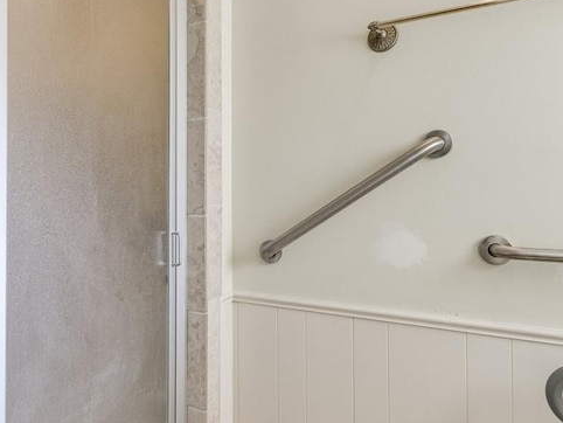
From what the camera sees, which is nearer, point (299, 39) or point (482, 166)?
point (482, 166)

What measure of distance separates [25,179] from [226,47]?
67 cm

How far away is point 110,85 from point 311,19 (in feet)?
1.79

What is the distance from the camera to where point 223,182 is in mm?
1118

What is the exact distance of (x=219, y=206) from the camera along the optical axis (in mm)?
1094

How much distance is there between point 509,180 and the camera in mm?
845

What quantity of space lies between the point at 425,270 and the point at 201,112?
689 mm

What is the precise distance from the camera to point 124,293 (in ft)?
2.92

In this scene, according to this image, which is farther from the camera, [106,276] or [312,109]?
[312,109]

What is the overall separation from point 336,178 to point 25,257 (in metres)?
0.70

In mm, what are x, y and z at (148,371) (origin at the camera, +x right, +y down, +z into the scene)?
(-329, 393, 981)

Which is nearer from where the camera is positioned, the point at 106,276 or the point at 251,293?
the point at 106,276

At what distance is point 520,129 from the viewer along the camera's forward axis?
83 cm

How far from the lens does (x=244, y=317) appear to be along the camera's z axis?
3.75 feet

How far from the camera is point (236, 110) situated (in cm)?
113

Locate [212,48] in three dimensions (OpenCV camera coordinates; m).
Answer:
(-0.19, -0.45, 1.05)

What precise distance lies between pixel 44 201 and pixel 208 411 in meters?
0.71

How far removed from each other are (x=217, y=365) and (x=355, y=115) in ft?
2.56

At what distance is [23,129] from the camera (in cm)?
67

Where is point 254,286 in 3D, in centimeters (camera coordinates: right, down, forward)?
(-8, 21, 113)

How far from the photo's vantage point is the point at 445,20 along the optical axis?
88 centimetres
